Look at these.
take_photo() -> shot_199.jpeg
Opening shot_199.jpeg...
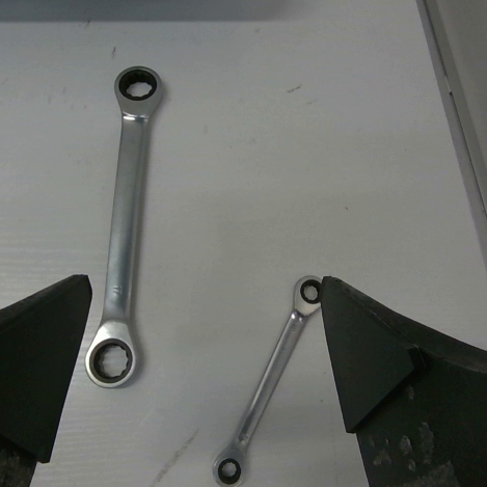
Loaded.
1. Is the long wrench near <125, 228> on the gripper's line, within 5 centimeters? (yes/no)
No
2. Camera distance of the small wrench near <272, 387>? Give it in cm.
25.5 centimeters
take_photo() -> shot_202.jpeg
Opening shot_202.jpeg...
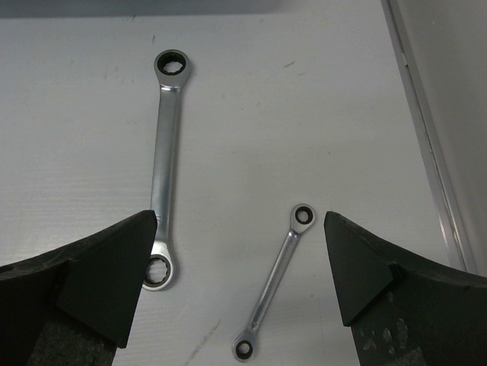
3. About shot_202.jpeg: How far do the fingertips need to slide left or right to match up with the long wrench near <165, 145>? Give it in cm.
7.5 centimeters left
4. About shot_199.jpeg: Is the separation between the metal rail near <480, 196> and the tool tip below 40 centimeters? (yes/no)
Yes
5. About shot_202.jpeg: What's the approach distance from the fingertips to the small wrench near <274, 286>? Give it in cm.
1.3 centimeters
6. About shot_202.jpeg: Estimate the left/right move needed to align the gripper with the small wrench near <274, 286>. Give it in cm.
2.6 centimeters right
